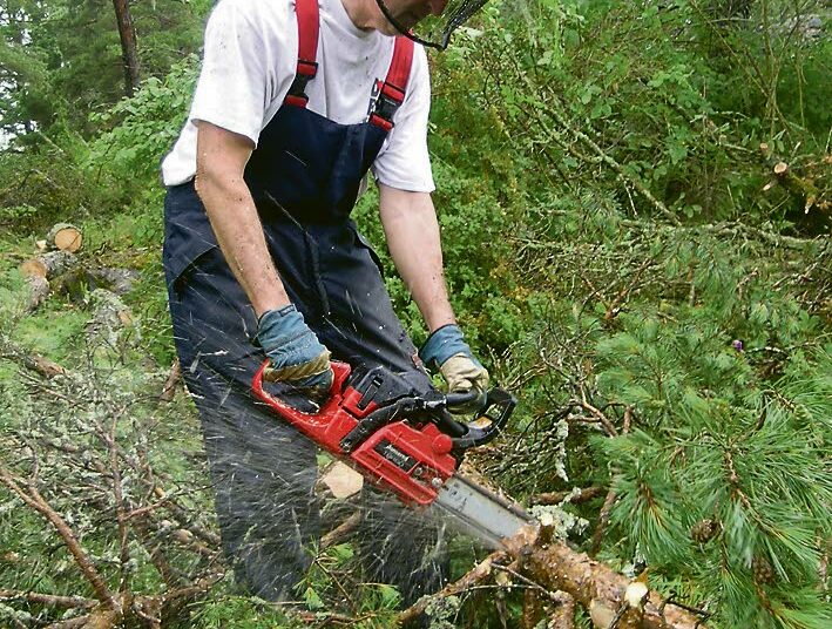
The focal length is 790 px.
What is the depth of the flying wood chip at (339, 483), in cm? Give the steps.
Opposite edges: (326, 469), (357, 493)
True size ≈ 15.6 cm
Size in the image = sqrt((357 - 326)^2 + (493 - 469)^2) = 39 px
Distance = focal length * true size / size in the image = 790 * 15.6 / 39 = 316.0 cm
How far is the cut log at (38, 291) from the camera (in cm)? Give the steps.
Opposite edges: (36, 276), (33, 310)
True size ≈ 28.2 cm
Size in the image = sqrt((36 - 33)^2 + (310 - 276)^2) = 34 px
Distance = focal length * true size / size in the image = 790 * 28.2 / 34 = 655.2 cm
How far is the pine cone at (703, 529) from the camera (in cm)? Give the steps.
Opposite edges: (690, 531), (719, 531)
True size ≈ 6.3 cm
Size in the image = 719 - 690 = 29 px
Distance = focal length * true size / size in the image = 790 * 6.3 / 29 = 171.6 cm
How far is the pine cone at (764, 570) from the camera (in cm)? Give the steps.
Opposite edges: (763, 556), (763, 584)
True size ≈ 5.1 cm
Size in the image = 584 - 556 = 28 px
Distance = focal length * true size / size in the image = 790 * 5.1 / 28 = 143.9 cm
